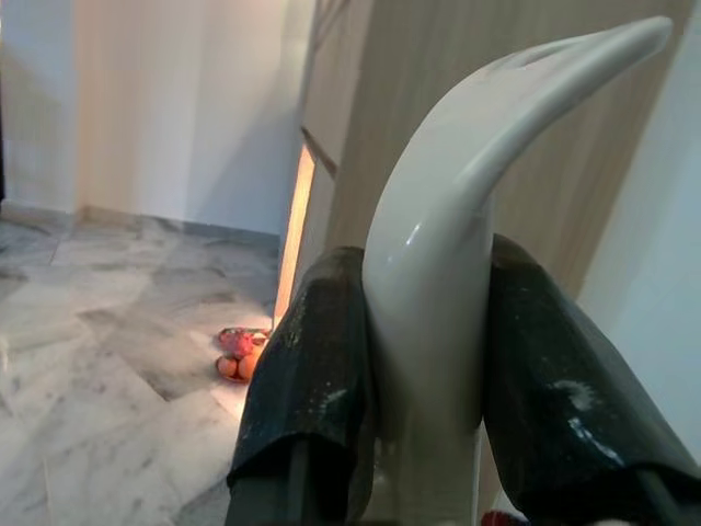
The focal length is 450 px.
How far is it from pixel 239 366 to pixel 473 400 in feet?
4.461

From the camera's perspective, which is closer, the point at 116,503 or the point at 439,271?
the point at 439,271

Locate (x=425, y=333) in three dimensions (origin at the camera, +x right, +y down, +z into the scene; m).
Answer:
(0.011, 0.011, 0.065)

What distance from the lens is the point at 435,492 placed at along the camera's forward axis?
0.077m

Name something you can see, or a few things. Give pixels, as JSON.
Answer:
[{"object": "curved cream dustpan handle", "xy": [454, 208]}]

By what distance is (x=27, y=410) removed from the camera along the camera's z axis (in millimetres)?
1092

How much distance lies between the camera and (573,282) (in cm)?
75.3

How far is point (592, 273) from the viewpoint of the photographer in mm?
754

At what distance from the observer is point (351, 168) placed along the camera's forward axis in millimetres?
653

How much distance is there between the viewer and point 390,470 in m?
0.075

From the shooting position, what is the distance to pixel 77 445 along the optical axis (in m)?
1.021

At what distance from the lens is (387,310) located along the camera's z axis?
0.212 feet

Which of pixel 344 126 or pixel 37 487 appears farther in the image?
pixel 37 487

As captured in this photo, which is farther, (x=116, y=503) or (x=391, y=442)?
(x=116, y=503)

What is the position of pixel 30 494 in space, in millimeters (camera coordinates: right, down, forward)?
(-647, 483, 897)

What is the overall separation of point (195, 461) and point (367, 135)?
0.868 meters

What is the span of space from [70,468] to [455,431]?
1.175m

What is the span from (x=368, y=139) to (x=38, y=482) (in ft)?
3.182
